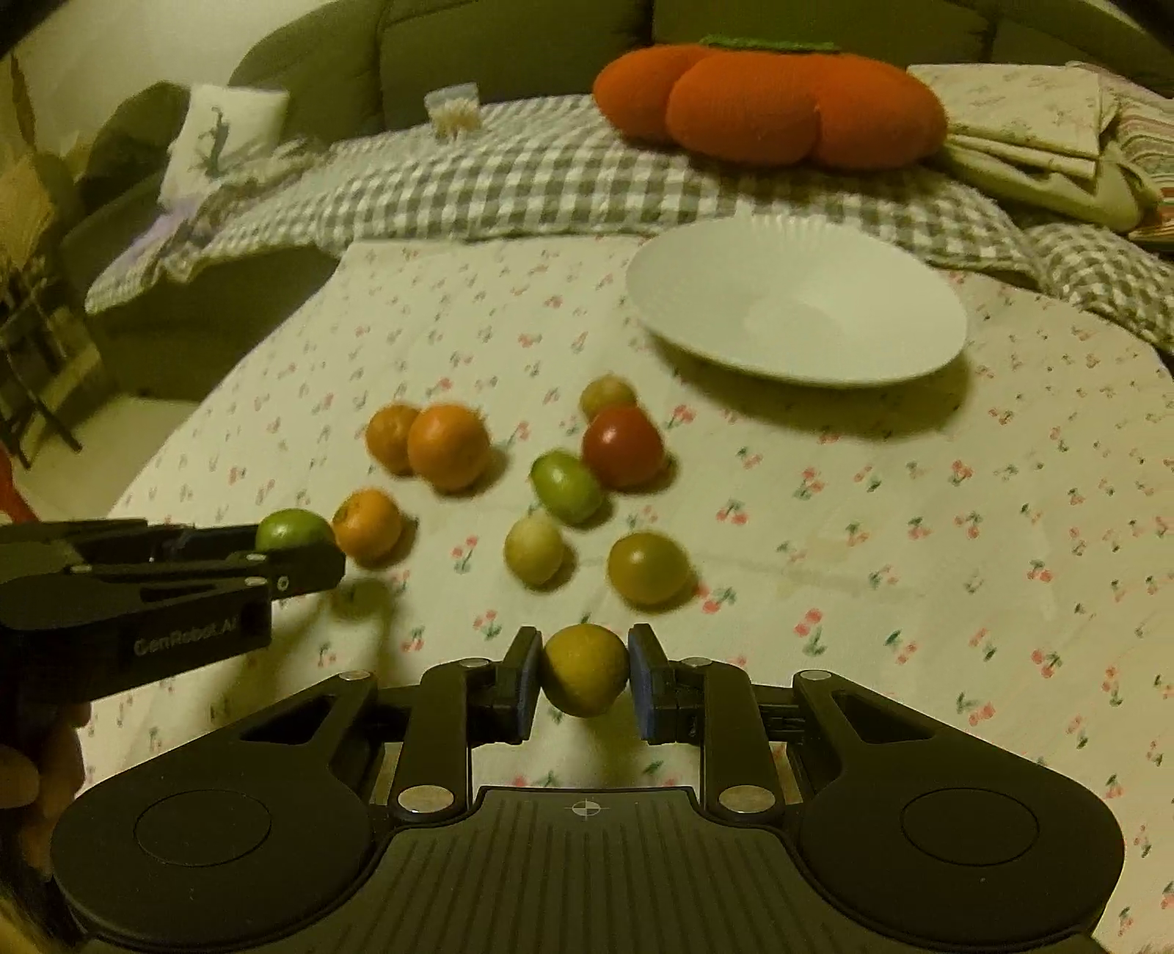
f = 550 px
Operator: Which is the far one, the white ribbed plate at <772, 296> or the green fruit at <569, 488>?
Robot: white ribbed plate
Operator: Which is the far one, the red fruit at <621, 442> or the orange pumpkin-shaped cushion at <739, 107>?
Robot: orange pumpkin-shaped cushion
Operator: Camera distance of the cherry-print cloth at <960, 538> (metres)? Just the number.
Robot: 0.208
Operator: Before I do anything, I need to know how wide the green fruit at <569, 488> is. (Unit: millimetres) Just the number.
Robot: 34
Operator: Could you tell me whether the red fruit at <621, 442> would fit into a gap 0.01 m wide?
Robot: No
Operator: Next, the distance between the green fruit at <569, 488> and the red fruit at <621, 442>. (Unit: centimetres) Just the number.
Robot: 3.2
